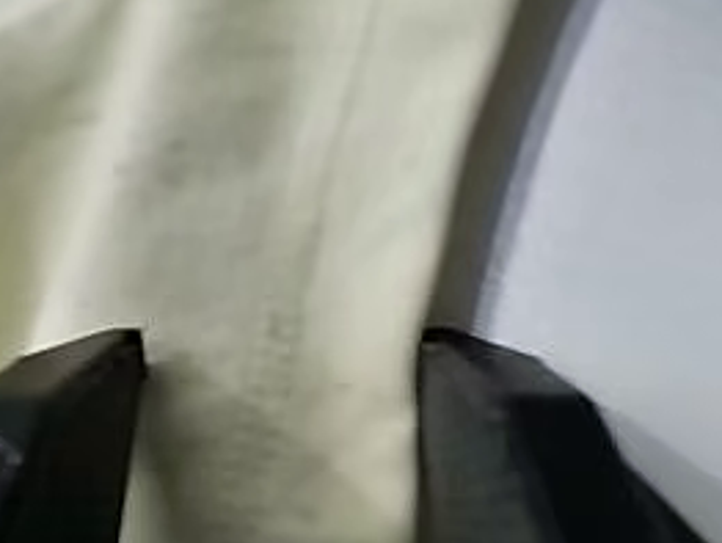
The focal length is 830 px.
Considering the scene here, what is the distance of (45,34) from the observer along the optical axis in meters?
0.117

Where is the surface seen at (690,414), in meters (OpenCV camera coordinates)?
(0.033, 0.015, 0.088)

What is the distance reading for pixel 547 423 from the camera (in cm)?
7.1

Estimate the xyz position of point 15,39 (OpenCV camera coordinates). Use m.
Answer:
(-0.050, -0.033, 0.118)

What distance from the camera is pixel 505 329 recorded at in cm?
9.6

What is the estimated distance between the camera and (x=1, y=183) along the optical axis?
0.386 ft

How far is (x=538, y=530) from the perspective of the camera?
6.2 centimetres

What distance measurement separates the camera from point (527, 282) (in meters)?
0.096

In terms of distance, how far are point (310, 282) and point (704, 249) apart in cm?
4.2

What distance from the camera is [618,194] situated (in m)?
0.094

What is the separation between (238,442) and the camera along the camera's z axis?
0.096 m

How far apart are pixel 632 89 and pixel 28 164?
0.080 metres

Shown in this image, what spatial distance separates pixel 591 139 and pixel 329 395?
4.1 cm

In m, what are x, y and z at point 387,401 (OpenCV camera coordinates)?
(0.003, 0.014, 0.093)

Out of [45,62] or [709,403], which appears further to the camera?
[45,62]

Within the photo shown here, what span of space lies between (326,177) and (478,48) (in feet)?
0.072

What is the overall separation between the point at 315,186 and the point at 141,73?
0.090ft

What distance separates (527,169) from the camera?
9.7 cm
